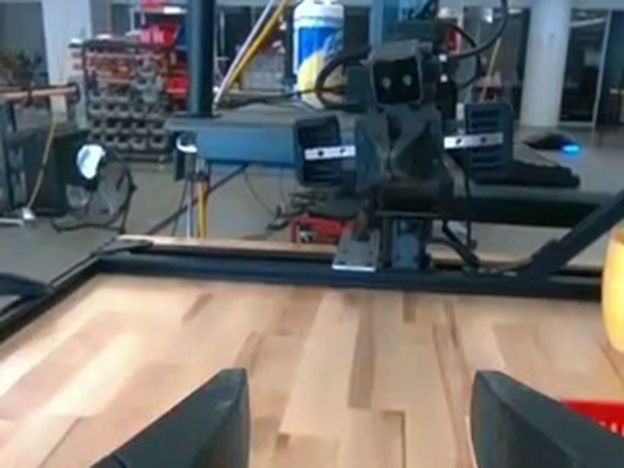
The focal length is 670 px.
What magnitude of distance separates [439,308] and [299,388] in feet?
0.637

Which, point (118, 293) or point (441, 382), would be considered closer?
point (441, 382)

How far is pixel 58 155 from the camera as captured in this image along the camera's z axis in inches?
135.94

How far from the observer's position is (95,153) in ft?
11.289

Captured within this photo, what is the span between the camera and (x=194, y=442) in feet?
0.248

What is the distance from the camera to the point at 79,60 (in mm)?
3580

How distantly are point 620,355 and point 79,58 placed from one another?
139.71 inches

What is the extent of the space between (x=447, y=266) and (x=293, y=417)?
1.029ft

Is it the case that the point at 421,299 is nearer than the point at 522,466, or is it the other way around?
the point at 522,466

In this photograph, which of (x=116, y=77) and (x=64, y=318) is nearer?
(x=64, y=318)

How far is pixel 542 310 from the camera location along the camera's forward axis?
23.06 inches

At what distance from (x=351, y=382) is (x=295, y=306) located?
0.145 metres

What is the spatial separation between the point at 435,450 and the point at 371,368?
103 mm

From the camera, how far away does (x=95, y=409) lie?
15.74 inches

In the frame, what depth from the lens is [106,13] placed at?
12.453 feet

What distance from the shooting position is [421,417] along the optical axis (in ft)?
1.311

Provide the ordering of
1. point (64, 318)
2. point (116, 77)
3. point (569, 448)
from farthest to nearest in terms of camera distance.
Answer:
point (116, 77) > point (64, 318) > point (569, 448)

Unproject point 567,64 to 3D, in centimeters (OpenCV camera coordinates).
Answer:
(135.1, -88.8, 361.6)

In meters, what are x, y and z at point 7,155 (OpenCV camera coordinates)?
(-1.567, -0.398, 3.429)

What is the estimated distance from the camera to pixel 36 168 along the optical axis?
343.2 centimetres

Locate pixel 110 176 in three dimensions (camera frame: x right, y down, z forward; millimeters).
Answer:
(-1098, -308, 3638)

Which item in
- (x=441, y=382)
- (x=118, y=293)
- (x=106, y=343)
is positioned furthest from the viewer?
(x=118, y=293)

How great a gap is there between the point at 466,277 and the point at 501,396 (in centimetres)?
53.6
